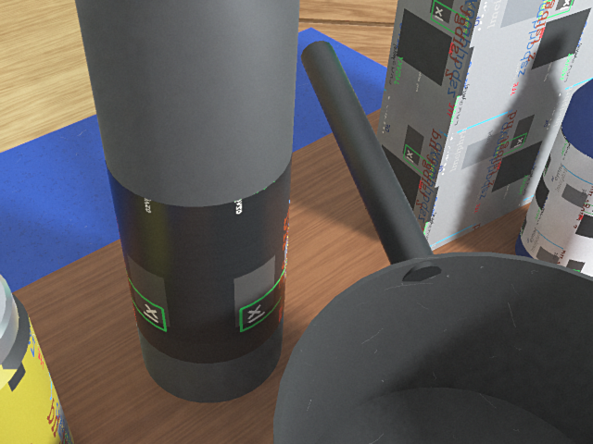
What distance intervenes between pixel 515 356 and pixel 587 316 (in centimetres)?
5.3

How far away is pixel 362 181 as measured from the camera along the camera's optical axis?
0.357 metres

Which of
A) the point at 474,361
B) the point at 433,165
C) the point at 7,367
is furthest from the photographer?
the point at 433,165

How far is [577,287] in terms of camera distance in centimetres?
32.4

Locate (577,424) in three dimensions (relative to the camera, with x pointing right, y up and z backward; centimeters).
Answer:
(15.6, -11.3, -37.0)

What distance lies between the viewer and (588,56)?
448mm

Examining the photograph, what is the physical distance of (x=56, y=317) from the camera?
1.411ft

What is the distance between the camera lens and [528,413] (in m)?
0.390

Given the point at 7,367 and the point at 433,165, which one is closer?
the point at 7,367

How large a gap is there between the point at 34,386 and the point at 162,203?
9.7cm

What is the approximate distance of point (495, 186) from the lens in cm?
48.5

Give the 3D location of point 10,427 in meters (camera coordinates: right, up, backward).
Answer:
(-0.119, -0.086, -0.277)

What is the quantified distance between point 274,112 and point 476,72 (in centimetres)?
16.6

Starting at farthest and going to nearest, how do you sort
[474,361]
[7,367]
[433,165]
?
[433,165] > [474,361] > [7,367]

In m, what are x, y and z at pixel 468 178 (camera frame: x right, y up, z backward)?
(0.118, 0.030, -0.455)

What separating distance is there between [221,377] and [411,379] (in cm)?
11.2

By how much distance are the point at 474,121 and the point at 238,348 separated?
203 millimetres

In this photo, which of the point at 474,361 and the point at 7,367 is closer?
the point at 7,367

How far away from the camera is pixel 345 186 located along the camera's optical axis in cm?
54.0

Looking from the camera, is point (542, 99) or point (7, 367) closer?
point (7, 367)

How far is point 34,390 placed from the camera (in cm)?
28.8

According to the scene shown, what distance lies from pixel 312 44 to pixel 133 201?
17.9cm

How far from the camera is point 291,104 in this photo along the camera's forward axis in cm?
28.6
